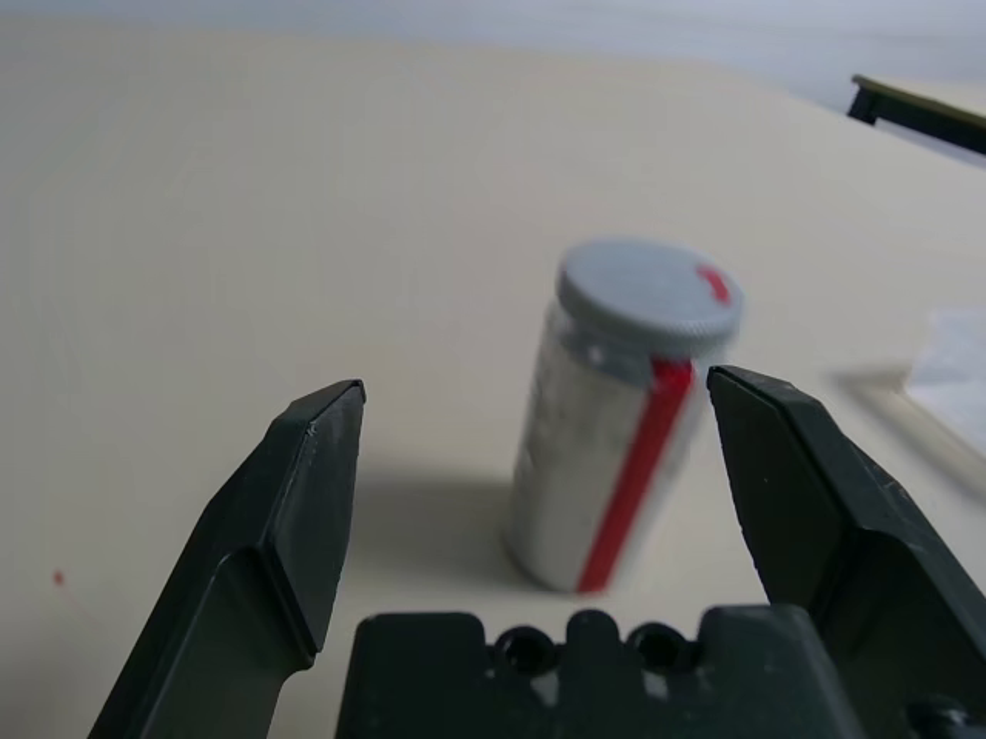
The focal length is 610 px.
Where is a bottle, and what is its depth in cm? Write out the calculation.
Pixel: (623, 416)
Edge pixels: (530, 394), (690, 440)
Span in pixels = sqrt((690 - 530)^2 + (440 - 394)^2) = 166 px
Real span: about 4.6 cm
Distance = focal length * real span / span in pixels = 610 * 4.6 / 166 = 16.9 cm
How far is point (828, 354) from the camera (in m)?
0.368
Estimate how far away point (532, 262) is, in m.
0.396
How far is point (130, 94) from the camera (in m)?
0.511
